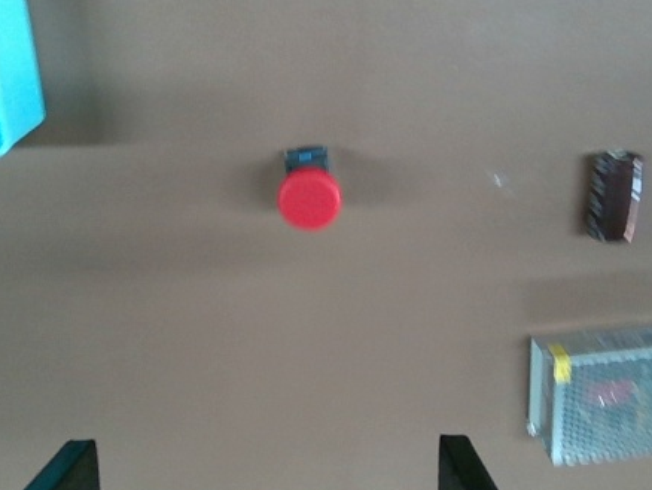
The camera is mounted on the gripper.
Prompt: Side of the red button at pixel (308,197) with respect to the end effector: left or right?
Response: Right.

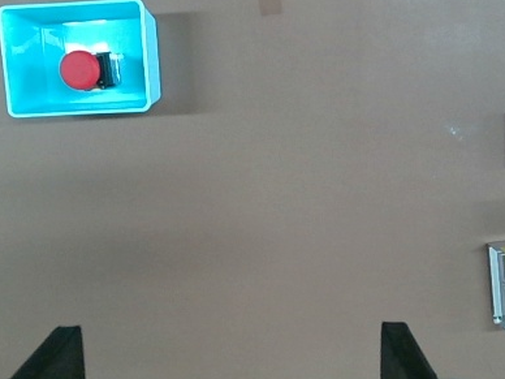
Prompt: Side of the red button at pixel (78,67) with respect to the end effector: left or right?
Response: Left.

